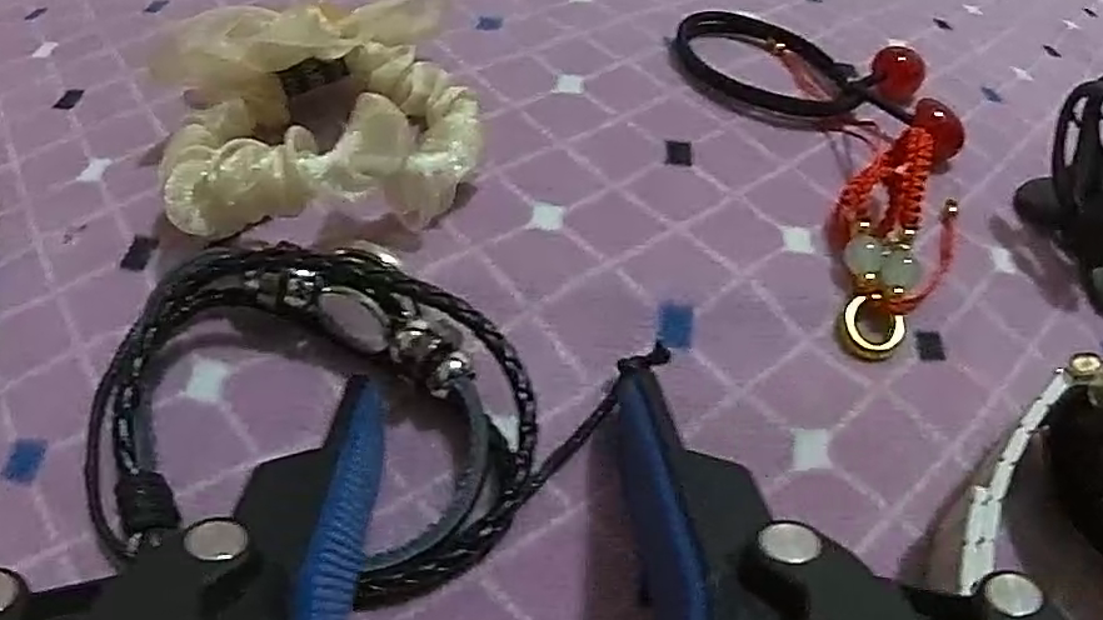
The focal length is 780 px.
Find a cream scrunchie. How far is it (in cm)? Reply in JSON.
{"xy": [225, 183], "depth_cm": 12.7}
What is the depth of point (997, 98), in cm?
20.2
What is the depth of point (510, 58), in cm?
20.3
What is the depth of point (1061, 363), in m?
0.13
